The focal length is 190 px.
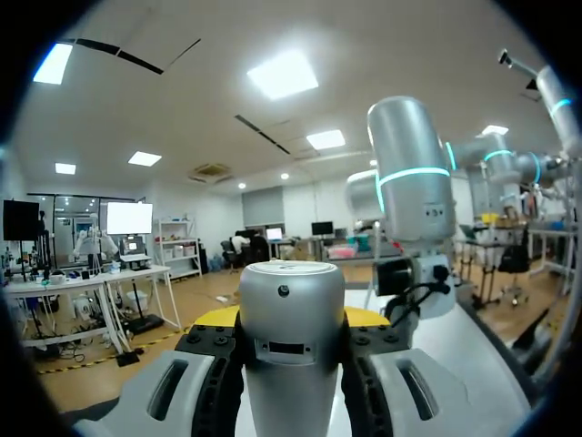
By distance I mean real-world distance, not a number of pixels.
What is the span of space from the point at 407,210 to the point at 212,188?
5.691 m

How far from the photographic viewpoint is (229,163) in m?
3.893

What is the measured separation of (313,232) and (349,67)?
3.930 metres

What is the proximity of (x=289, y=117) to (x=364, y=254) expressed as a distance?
6.959 ft

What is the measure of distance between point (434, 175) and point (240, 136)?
3.193 metres

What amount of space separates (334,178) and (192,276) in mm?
4534

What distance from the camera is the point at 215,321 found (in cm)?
8.1

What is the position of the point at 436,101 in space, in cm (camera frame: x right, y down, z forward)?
(199.0, -175.5, 174.9)

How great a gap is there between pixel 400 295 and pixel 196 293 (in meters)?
3.605

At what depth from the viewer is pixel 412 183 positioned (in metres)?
0.175

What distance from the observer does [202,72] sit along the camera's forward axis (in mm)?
1324

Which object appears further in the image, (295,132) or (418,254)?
(295,132)

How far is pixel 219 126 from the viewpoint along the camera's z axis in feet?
7.945

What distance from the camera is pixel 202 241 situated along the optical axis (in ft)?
16.186

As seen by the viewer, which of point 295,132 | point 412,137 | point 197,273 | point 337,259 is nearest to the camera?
point 412,137

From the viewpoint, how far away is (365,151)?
3698 millimetres

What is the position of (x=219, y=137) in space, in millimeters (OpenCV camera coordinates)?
(-1244, -1431, 2755)

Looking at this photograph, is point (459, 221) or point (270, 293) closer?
point (270, 293)

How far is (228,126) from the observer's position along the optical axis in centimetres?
247.0

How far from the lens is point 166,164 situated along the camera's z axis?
3247 mm

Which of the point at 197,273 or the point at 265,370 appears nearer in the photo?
the point at 265,370

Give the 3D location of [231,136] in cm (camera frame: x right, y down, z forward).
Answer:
(-104.6, -145.5, 278.6)

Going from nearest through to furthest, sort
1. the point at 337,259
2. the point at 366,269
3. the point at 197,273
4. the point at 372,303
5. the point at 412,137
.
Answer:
the point at 412,137 → the point at 372,303 → the point at 337,259 → the point at 366,269 → the point at 197,273
